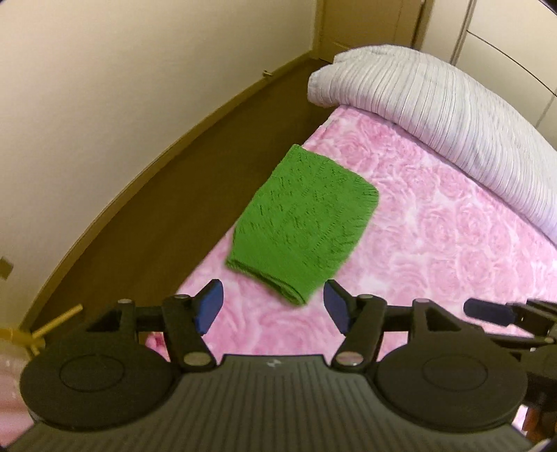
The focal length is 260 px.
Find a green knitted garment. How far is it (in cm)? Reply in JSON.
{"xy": [303, 223], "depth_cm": 43.5}
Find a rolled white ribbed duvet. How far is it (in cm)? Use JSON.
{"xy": [446, 118], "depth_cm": 59.5}
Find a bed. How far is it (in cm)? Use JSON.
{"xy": [435, 243], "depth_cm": 49.1}
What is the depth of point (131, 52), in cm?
75.7
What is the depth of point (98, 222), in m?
1.08
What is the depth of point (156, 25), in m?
0.76
